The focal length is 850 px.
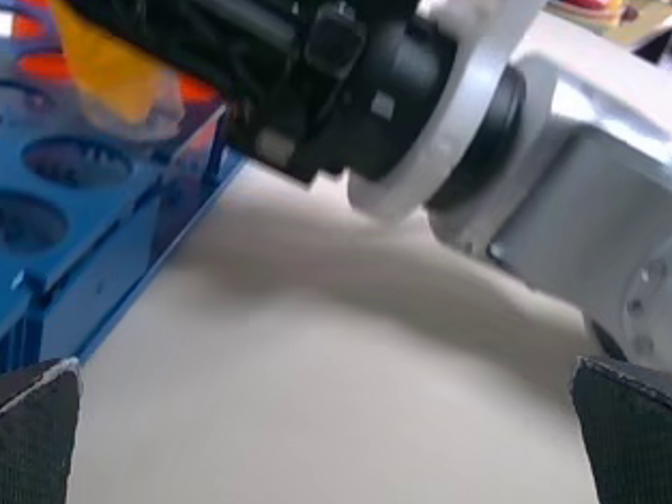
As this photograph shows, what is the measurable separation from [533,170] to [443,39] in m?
0.043

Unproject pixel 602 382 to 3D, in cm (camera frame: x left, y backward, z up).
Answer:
(-3.0, -9.8, -1.5)

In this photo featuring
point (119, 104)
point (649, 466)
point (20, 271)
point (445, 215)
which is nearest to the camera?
point (649, 466)

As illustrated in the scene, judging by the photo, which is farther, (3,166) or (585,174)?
(585,174)

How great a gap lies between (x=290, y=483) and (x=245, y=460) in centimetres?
1.3

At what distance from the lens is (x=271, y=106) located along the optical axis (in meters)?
0.219

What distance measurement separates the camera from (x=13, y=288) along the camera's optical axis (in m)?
0.135

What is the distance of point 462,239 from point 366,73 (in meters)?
0.062

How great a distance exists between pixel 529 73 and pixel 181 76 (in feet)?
0.315

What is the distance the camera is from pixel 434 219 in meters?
0.257

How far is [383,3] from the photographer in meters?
0.219

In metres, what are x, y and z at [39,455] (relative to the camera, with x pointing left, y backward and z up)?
(0.031, -0.086, -0.022)

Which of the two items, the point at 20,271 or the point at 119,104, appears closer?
the point at 20,271

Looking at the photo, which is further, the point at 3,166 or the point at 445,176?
the point at 445,176

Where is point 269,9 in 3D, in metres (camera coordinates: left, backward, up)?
(0.016, -0.208, 0.058)

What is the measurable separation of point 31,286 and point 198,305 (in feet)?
0.395

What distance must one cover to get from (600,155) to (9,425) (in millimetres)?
190

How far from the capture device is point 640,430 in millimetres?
88

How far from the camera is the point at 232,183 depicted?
0.326m

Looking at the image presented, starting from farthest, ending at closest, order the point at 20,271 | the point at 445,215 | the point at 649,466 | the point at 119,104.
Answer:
1. the point at 445,215
2. the point at 119,104
3. the point at 20,271
4. the point at 649,466

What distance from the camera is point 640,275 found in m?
0.238

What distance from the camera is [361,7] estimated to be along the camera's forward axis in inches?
8.59

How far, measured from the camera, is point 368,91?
0.221 m
